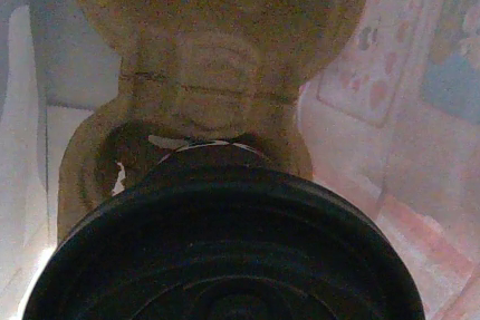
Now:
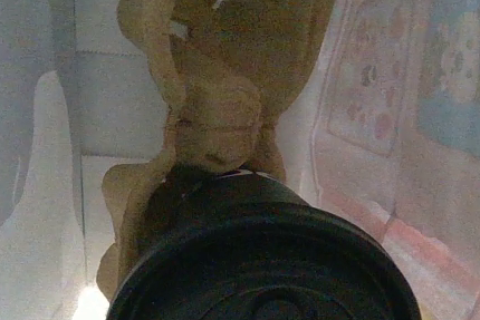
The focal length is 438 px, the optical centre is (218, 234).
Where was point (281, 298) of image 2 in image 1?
moved
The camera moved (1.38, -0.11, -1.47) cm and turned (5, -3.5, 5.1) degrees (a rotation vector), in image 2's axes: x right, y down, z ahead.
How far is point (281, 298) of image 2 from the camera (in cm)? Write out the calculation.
Same point in image 1: it moved, so can't triangulate
Depth by eye ≈ 8.5 cm
